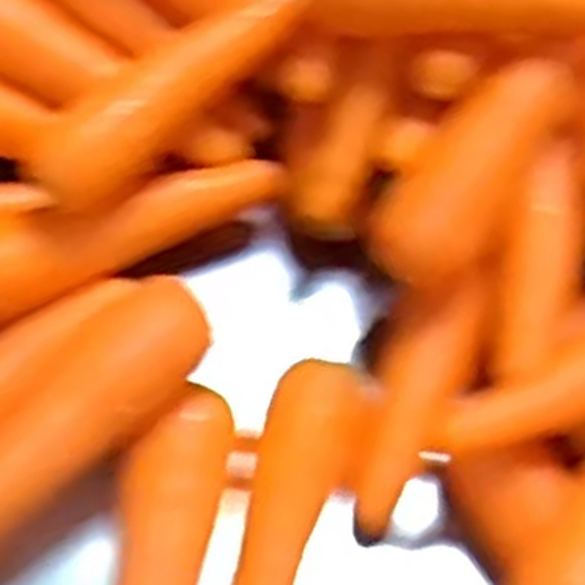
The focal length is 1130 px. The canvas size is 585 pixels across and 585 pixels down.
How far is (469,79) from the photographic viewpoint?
0.530 m

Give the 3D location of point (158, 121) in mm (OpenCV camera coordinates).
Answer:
(-64, -81, 535)

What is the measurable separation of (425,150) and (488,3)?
0.070m

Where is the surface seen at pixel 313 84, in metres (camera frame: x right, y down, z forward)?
(0.010, -0.100, 0.548)

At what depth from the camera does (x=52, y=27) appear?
56.1 centimetres

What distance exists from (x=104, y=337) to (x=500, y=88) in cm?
21.5

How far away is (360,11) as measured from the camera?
523 mm

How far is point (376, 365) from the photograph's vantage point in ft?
1.818

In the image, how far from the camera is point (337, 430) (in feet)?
1.650

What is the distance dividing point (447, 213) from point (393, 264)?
0.034m

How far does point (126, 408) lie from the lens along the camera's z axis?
0.476 meters

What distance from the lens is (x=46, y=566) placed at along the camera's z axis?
49.1 cm

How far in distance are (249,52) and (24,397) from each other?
0.195 meters

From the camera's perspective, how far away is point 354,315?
0.604 metres

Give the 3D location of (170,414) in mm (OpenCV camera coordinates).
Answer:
(-52, 52, 483)

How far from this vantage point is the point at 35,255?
0.515m

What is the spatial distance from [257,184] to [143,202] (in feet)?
0.188
